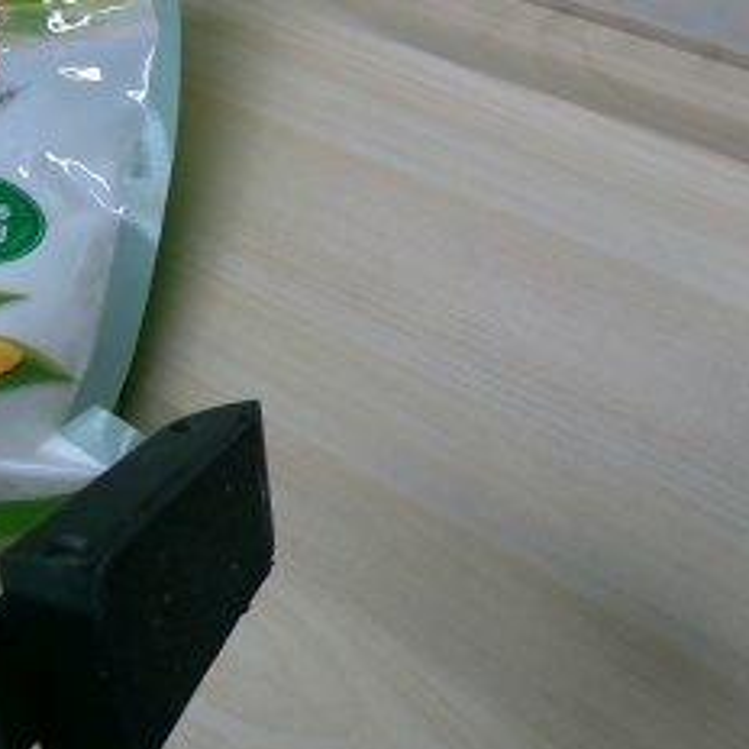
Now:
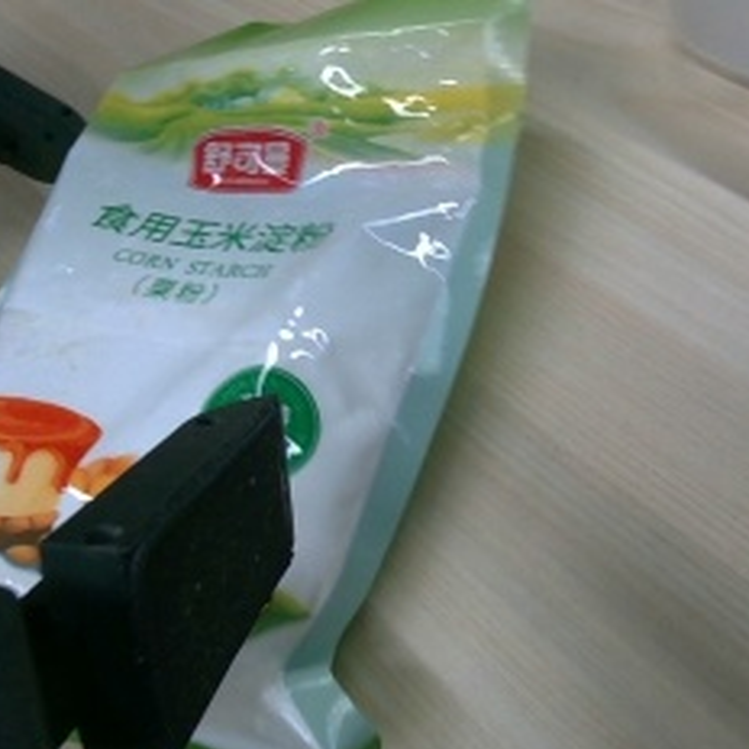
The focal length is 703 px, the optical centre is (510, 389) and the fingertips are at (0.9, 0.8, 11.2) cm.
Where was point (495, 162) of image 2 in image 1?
[166, 8]
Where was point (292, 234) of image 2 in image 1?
out of view
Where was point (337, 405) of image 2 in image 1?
[60, 205]
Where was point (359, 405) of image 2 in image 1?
[82, 205]
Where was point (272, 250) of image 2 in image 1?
out of view
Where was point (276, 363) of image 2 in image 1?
out of view
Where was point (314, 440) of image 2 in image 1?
[41, 232]
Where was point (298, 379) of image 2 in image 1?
[15, 185]
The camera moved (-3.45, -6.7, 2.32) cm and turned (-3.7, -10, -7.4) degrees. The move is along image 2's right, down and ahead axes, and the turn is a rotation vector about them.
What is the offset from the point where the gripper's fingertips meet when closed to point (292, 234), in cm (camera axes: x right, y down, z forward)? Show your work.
Same point in image 1: out of view, so can't triangulate
Estimated depth ~ 17.3 cm
Right of the camera = (x - centre x) * depth / focal length = (292 - 510) * 17.3 / 703 = -5.4 cm
Down from the camera = (y - centre y) * depth / focal length = (234 - 389) * 17.3 / 703 = -3.8 cm
Offset = (right, down, depth) - fingertips = (-5.4, -3.8, 17.3) - (0.9, 0.8, 11.2) = (-6.3, -4.6, 6.1) cm
Between the fingers? no
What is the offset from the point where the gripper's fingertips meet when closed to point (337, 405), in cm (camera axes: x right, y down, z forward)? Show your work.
Same point in image 1: (60, 205)
Lens distortion: small
Corrected for the turn = (60, 205) rotated by (3.7, 10, 7.4) degrees = (237, 128)
Parallax in y = 128 - 405 = -277 px
Pixels from centre = 128 - 389 = -261 px
Depth = (focal length * move down - pixels from centre * move ahead) / parallax = (703 * (-6.7) - (-261) * 2.32) / (-277) = (-4710.1 - (-605.52)) / (-277) = -4104.58 / (-277) = 14.8 cm
Right of the camera = (x - centre x) * depth / focal length = (337 - 510) * 14.8 / 703 = -3.6 cm
Down from the camera = (y - centre y) * depth / focal length = (405 - 389) * 14.8 / 703 = 0.3 cm
Offset = (right, down, depth) - fingertips = (-3.6, 0.3, 14.8) - (0.9, 0.8, 11.2) = (-4.5, -0.5, 3.6) cm
Between the fingers? no
